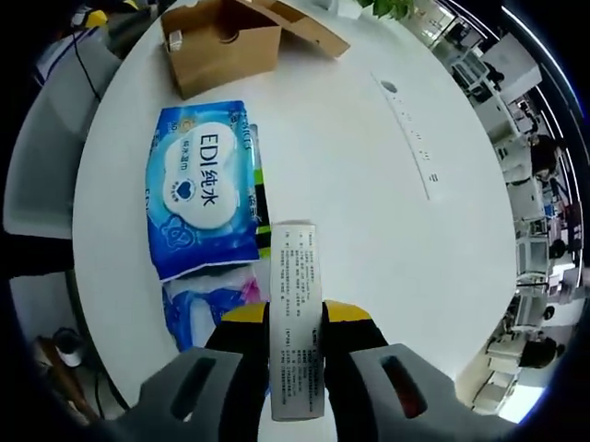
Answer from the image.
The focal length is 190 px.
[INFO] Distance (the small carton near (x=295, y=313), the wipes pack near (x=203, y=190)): 12.8 cm
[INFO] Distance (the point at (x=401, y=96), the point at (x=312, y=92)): 21.7 cm
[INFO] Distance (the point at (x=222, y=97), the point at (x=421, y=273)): 38.6 cm
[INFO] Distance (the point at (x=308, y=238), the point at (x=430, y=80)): 68.6 cm
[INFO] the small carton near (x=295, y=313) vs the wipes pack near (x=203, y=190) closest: The small carton
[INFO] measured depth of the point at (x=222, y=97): 22.2 cm
